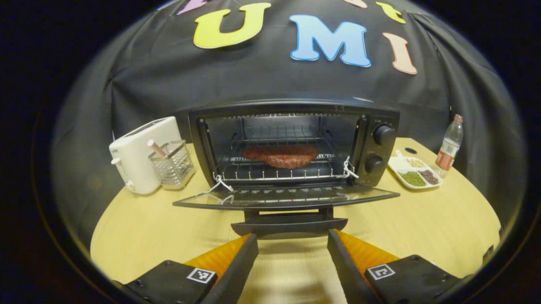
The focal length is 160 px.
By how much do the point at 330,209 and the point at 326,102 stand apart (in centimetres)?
16.2

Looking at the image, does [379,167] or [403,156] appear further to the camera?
[403,156]

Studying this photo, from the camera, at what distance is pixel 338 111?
0.683ft

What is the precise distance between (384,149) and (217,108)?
0.29 metres

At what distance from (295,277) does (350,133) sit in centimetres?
27.9

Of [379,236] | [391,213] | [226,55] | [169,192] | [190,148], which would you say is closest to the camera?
[379,236]

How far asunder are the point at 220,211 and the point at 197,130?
6.98 inches

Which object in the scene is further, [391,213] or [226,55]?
[226,55]

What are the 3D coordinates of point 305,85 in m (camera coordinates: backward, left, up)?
(-0.524, -0.122, 0.277)

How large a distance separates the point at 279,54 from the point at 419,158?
662mm

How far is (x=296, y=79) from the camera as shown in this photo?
20.29 inches

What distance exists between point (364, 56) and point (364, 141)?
53.9 cm

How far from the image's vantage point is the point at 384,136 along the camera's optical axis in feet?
0.68

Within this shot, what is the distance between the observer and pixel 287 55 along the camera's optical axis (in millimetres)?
477

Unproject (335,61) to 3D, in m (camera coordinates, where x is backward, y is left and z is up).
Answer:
(-0.479, -0.234, 0.402)

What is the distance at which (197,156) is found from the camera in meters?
0.26

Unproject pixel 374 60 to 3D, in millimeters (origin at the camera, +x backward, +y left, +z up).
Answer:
(-458, -420, 462)

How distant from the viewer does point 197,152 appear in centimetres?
26.1

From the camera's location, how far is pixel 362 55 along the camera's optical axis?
0.45 meters

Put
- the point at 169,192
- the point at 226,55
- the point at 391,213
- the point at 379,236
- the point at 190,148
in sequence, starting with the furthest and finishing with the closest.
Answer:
the point at 190,148 → the point at 226,55 → the point at 169,192 → the point at 391,213 → the point at 379,236

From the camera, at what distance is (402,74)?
458 millimetres

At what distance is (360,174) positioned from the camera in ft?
0.85
